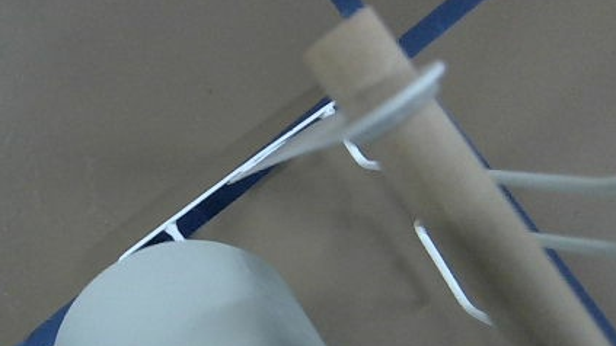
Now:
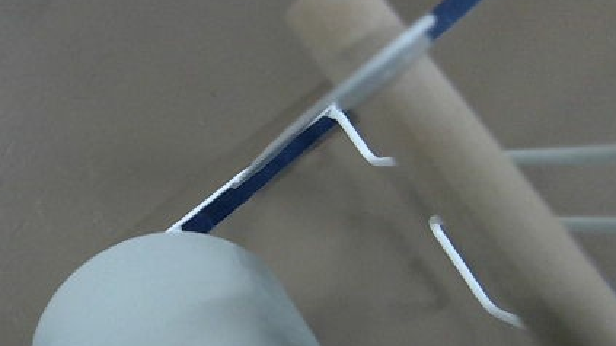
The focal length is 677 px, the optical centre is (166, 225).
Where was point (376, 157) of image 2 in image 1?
[365, 160]
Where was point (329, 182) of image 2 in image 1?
[321, 182]
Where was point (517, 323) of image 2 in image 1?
[491, 323]
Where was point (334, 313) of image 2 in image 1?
[320, 308]
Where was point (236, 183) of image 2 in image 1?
[231, 181]
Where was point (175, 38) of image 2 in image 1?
[175, 34]
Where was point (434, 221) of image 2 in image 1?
[419, 225]
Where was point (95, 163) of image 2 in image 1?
[92, 156]
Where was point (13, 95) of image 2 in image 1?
[13, 85]
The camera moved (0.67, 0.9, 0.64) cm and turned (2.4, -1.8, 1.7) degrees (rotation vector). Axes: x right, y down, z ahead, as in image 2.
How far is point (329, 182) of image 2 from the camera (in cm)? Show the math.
Same point in image 1: (321, 182)
Lens distortion: small
With the camera's turn undone = (321, 182) rotated by (-2.4, 1.8, -1.7) degrees = (342, 205)
Shift in y = 205 - 182 = 23 px
Pixels from centre = 205 - 225 = -20 px
Depth = (focal length * move down - pixels from centre * move ahead) / shift = (677 * 0.9 - (-20) * 0.64) / 23 = (609.3 - (-12.8)) / 23 = 622.1 / 23 = 27.0 cm
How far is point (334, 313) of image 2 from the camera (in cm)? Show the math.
Same point in image 1: (320, 308)
Lens distortion: small
With the camera's turn undone = (320, 308) rotated by (-2.4, 1.8, -1.7) degrees = (346, 333)
Shift in y = 333 - 313 = 20 px
Pixels from centre = 333 - 225 = 108 px
Depth = (focal length * move down - pixels from centre * move ahead) / shift = (677 * 0.9 - 108 * 0.64) / 20 = (609.3 - 69.12) / 20 = 540.18 / 20 = 27.0 cm
